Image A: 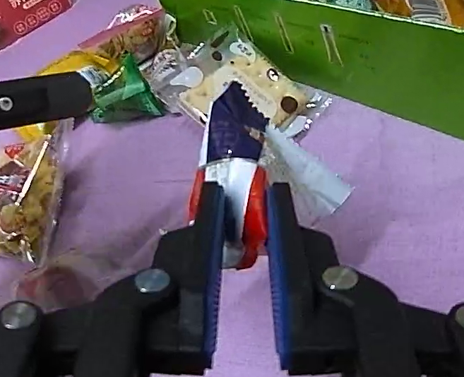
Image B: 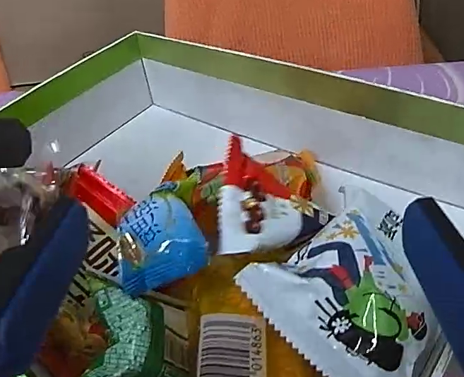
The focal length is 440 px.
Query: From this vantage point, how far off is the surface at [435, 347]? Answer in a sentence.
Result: From where the picture was taken, the surface at [435, 347] is about 141 millimetres away.
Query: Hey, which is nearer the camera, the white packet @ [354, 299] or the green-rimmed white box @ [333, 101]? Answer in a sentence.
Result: Between the white packet @ [354, 299] and the green-rimmed white box @ [333, 101], the lens is nearest to the white packet.
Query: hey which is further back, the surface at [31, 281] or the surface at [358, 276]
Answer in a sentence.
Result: In this photo, of the surface at [31, 281] and the surface at [358, 276], the more distant one is the surface at [358, 276].
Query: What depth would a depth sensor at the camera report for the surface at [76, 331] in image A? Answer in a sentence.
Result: The surface at [76, 331] in image A sits 76 millimetres from the camera.
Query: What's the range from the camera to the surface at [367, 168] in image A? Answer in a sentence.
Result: The surface at [367, 168] in image A appears at a camera distance of 210 millimetres.
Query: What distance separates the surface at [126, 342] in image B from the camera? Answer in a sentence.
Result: The distance from the camera to the surface at [126, 342] in image B is 155 millimetres.
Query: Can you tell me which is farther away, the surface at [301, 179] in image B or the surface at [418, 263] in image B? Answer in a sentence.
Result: Of the surface at [301, 179] in image B and the surface at [418, 263] in image B, the more distant from the viewpoint is the surface at [301, 179] in image B.
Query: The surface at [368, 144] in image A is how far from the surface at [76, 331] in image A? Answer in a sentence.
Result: The surface at [76, 331] in image A and the surface at [368, 144] in image A sit about 181 millimetres from each other.
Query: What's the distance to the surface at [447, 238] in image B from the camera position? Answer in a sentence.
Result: From the look of it, the surface at [447, 238] in image B is 92 millimetres from the camera.
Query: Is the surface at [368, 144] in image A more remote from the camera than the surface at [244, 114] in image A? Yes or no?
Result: Yes.
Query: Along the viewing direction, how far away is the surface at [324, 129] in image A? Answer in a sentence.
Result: From the lens, the surface at [324, 129] in image A is about 236 millimetres away.
